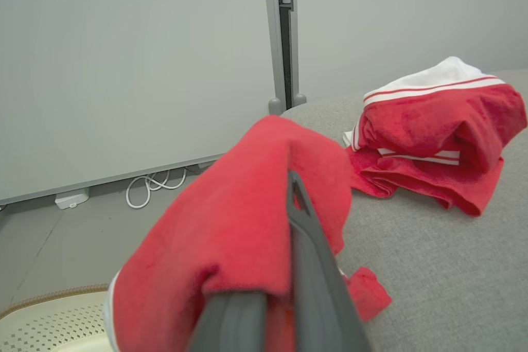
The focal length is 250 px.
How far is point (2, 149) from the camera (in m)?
0.660
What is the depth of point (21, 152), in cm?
67.7
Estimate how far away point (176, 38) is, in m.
0.607
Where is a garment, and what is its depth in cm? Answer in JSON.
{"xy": [434, 141], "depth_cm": 21.6}
